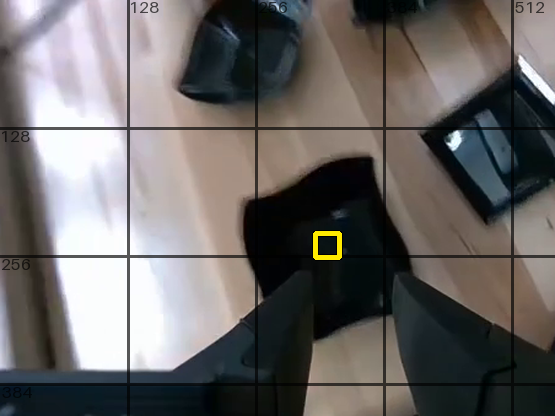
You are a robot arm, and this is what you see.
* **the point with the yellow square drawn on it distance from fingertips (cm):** 12.9
